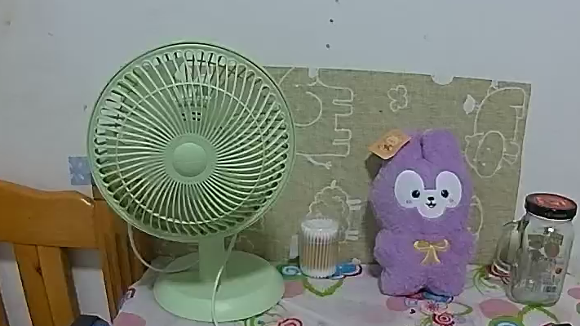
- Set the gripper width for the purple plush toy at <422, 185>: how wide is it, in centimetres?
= 12.7
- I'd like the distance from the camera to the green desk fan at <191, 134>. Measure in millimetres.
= 486
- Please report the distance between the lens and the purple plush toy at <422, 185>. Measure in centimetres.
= 66.2
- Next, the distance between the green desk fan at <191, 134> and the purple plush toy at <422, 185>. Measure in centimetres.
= 32.2
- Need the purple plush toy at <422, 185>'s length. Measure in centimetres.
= 21.5
